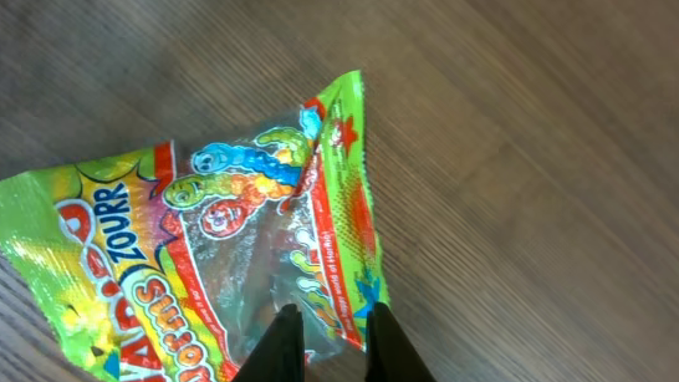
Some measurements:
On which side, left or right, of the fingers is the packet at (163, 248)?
left
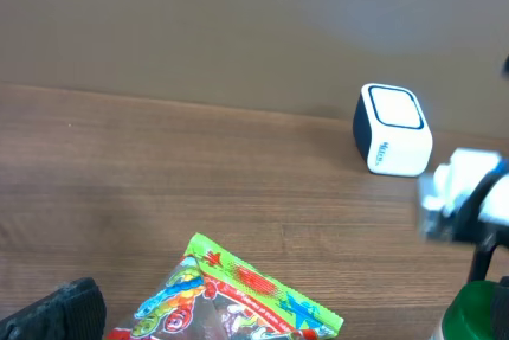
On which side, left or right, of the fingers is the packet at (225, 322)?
left
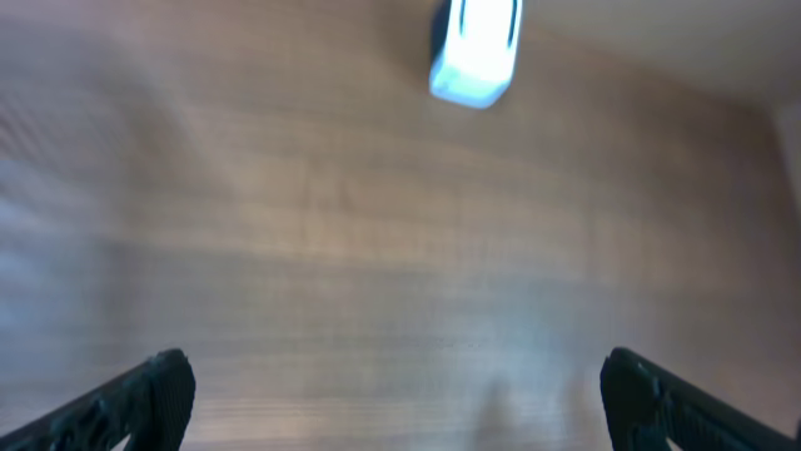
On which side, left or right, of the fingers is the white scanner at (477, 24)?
right
